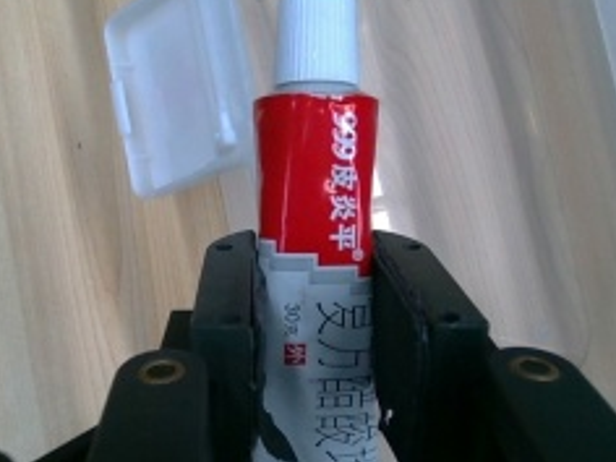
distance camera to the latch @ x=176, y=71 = 0.191 m
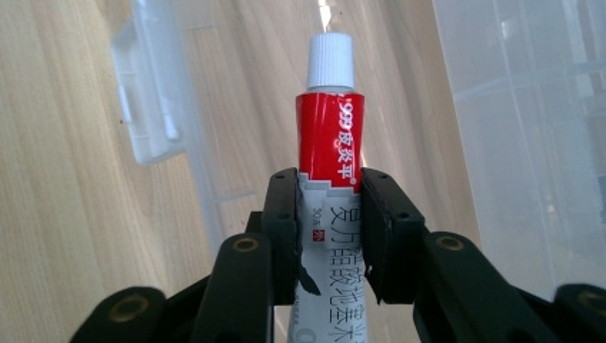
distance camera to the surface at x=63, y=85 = 0.206 m
